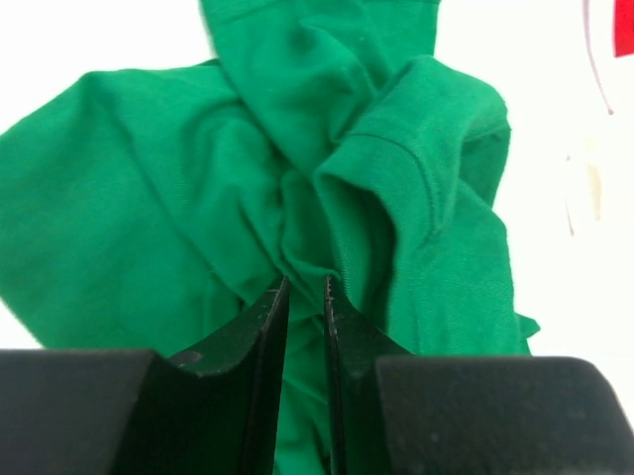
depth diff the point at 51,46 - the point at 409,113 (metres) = 0.029
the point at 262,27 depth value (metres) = 0.173
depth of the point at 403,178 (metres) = 0.124
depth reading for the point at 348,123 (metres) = 0.166
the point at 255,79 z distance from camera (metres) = 0.163
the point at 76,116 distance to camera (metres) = 0.145
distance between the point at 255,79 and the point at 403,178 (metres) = 0.082
